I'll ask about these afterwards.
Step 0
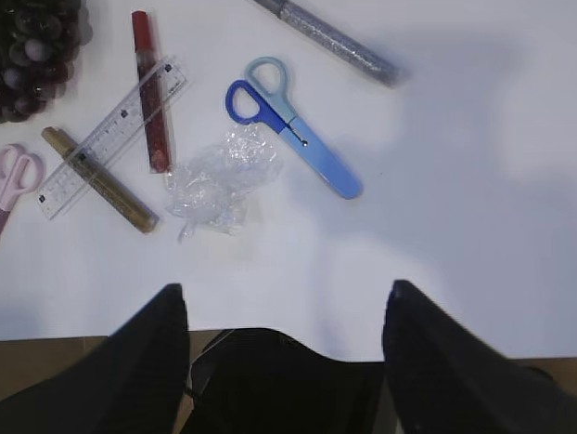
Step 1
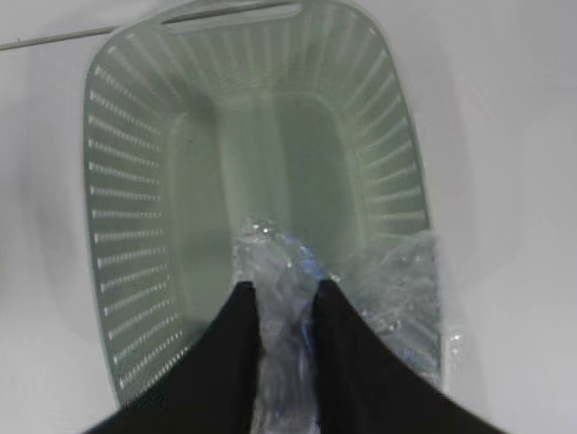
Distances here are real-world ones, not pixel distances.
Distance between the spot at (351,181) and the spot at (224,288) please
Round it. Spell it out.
eleven centimetres

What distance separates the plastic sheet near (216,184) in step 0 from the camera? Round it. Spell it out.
thirty-two centimetres

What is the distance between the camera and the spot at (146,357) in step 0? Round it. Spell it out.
nine centimetres

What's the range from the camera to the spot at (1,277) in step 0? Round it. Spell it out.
forty centimetres

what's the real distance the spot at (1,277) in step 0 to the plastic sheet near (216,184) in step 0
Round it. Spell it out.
twenty-three centimetres

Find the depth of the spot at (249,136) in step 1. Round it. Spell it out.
thirty centimetres

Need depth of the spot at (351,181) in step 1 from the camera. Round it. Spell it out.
thirty centimetres

